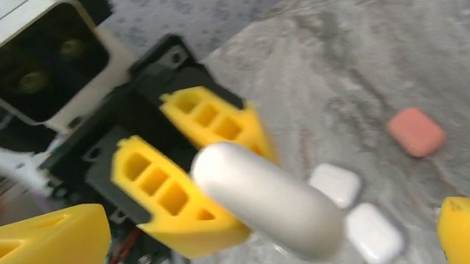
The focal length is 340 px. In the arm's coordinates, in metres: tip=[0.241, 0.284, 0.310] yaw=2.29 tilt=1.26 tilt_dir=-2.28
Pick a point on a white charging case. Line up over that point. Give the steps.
White charging case: pixel (281, 208)
Spot straight below the gripper: (293, 236)
Error right in the picture ≈ -0.001 m
Error up in the picture ≈ 0.008 m
Picture right, in the arm's axes = (cos(yaw), sin(yaw)) = (cos(2.29), sin(2.29)) = (-0.659, 0.752)
Picture up, in the arm's axes = (-sin(yaw), cos(yaw)) = (-0.752, -0.659)
Move = error right * picture right + error up * picture up = -0.001 * (-0.659, 0.752) + 0.008 * (-0.752, -0.659) = (-0.005, -0.006) m
New position = tip + move = (0.241, 0.284) + (-0.005, -0.006) = (0.236, 0.278) m
Distance to move = sqrt((-0.005)^2 + (-0.006)^2) = 0.008 m
Lined up before the move (within 0.02 m)? 0.008 < 0.02, so yes
